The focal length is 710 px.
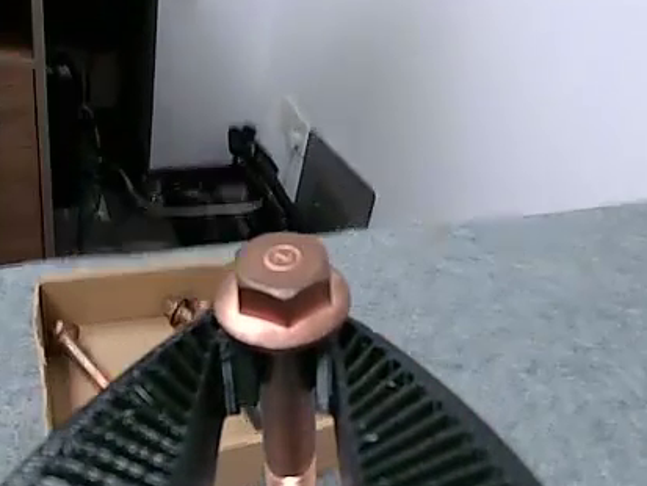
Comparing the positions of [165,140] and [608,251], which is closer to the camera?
[608,251]

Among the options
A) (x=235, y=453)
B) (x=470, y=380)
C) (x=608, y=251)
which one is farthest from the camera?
(x=608, y=251)

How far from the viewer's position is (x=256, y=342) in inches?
4.53

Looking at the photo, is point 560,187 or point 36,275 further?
point 560,187

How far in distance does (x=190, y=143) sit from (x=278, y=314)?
1.900m

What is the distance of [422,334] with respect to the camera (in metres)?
0.542

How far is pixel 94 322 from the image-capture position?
19.70 inches

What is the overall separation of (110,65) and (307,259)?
1.795m

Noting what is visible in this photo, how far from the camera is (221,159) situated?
2014 mm

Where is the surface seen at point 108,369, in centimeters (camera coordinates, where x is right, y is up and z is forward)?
(-13.9, -8.2, 46.6)

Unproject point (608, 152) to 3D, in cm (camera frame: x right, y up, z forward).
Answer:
(36.3, 11.5, 91.4)

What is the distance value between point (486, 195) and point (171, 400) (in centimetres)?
109.8

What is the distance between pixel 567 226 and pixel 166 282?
0.401 metres

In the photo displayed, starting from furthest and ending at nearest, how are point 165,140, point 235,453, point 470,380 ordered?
point 165,140 → point 470,380 → point 235,453

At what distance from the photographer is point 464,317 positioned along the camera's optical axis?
1.849ft

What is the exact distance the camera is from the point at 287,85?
6.189 ft

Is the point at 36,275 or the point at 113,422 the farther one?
the point at 36,275

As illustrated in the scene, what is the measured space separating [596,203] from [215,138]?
1.251 meters

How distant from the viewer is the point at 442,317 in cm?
56.2

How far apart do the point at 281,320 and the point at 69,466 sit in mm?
39

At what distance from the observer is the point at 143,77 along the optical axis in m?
1.780

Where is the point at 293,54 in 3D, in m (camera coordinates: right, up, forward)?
(-0.077, 0.491, 1.823)

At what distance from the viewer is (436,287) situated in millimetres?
595
